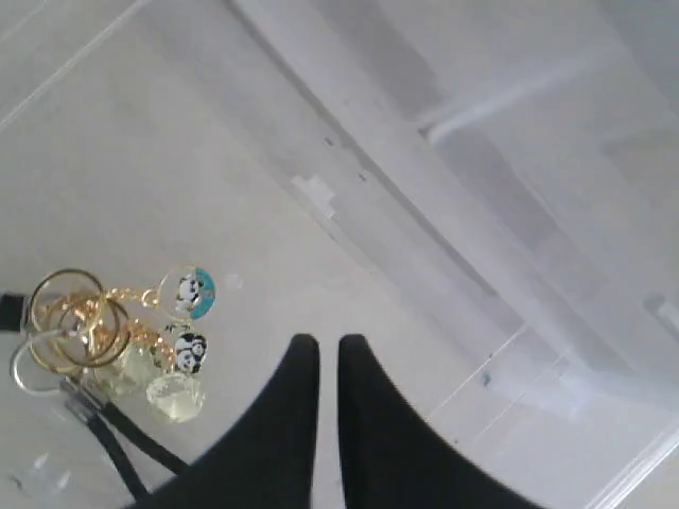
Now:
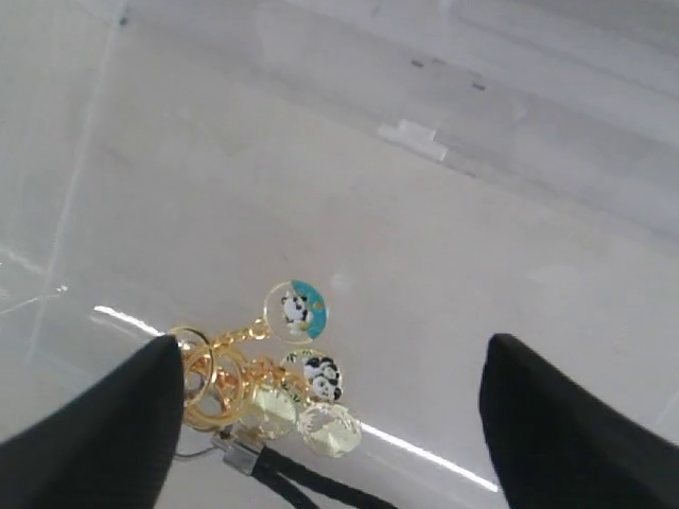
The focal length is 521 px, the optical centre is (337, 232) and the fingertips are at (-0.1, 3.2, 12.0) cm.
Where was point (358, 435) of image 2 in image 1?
[198, 407]
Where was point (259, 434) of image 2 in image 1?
[107, 388]
